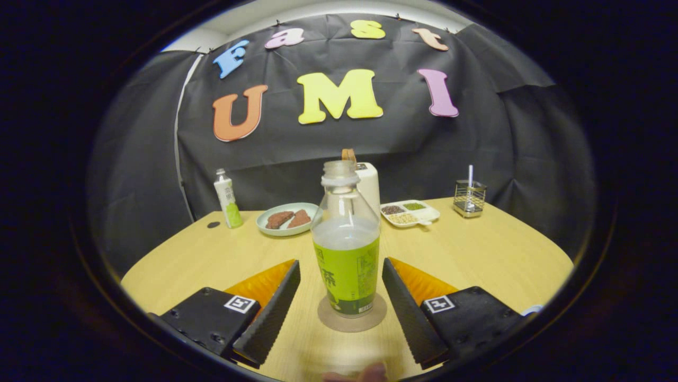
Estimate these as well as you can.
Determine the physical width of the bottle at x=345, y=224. 5.4 centimetres
